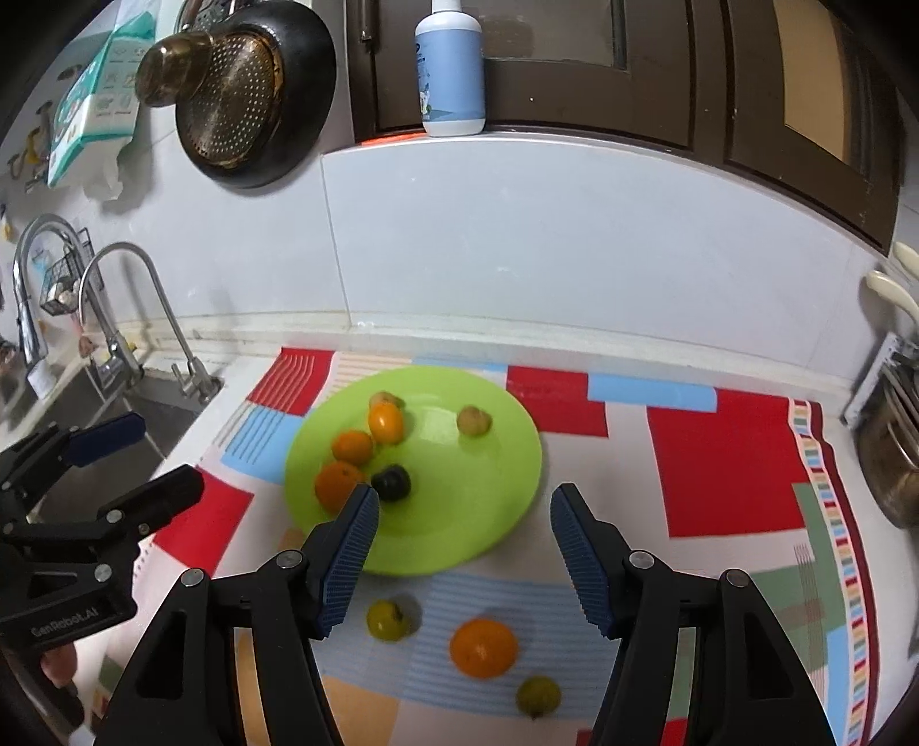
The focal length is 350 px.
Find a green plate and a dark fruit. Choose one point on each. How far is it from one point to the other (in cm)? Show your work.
Green plate: at (476, 505), depth ≈ 25.5 cm
Dark fruit: at (392, 482), depth ≈ 25.3 cm
Gap across the image ≈ 6.5 cm
Depth gap = 25.5 - 25.3 = 0.2 cm
Straight-line distance = sqrt(gap across the image^2 + depth gap^2) = sqrt(6.5^2 + 0.2^2) = 6.5 cm
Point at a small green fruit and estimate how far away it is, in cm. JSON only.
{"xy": [537, 695], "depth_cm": 14.0}
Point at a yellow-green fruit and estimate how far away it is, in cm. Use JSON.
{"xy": [386, 619], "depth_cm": 17.8}
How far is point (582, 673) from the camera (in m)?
0.163
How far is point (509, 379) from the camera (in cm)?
35.9
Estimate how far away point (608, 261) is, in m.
0.292
